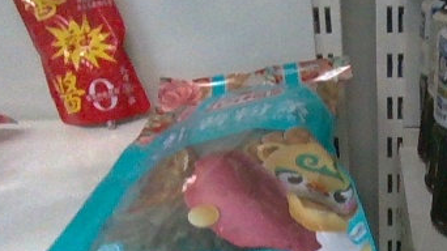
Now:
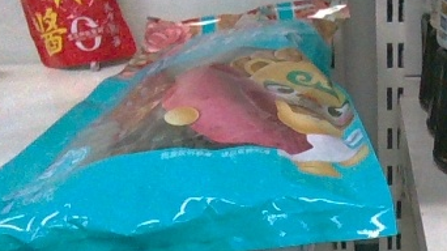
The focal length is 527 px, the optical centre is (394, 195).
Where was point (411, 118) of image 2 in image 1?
[410, 171]
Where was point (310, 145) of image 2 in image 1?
[319, 245]
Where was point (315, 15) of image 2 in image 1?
[320, 77]
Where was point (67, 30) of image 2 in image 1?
[85, 92]
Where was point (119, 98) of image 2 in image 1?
[140, 173]
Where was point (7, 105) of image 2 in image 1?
[33, 171]
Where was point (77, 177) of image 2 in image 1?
out of view
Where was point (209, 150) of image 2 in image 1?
out of view
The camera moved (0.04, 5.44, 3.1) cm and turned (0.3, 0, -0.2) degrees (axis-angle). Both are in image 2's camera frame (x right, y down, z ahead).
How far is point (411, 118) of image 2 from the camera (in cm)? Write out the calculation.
Same point in image 1: (410, 171)
Lens distortion: small
Without the rotation = (410, 171) rotated by (-0.3, 0, 0.2) degrees = (410, 174)
Disparity in y = 174 - 118 = 56 px
Pixels from centre = 174 - 195 = -21 px
Depth = (focal length · move down - pixels from centre · move ahead) / disparity = (527 · 5.44 - (-21) · 3.1) / 56 = (2866.88 - (-65.1)) / 56 = 2931.98 / 56 = 52.4 cm
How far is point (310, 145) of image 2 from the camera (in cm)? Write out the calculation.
Same point in image 1: (319, 245)
Lens distortion: small
Without the rotation = (319, 245) rotated by (-0.3, 0, 0.2) degrees = (319, 248)
Disparity in y = 248 - 145 = 103 px
Pixels from centre = 248 - 195 = 53 px
Depth = (focal length · move down - pixels from centre · move ahead) / disparity = (527 · 5.44 - 53 · 3.1) / 103 = (2866.88 - 164.3) / 103 = 2702.58 / 103 = 26.2 cm
